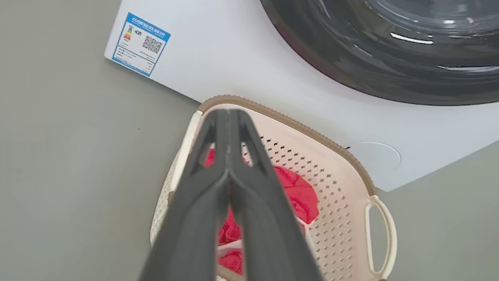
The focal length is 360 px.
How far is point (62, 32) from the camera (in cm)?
61.7
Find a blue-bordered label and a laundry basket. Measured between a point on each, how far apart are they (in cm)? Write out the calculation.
Blue-bordered label: at (144, 39), depth ≈ 55.4 cm
Laundry basket: at (304, 151), depth ≈ 54.6 cm
Difference in the image plane ≈ 29.8 cm
Depth difference = 55.4 - 54.6 = 0.8 cm
Distance = √(difference in the image plane² + depth difference²) = √(29.8² + 0.8²) = 29.8 cm
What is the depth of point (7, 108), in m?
0.497
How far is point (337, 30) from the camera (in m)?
0.449
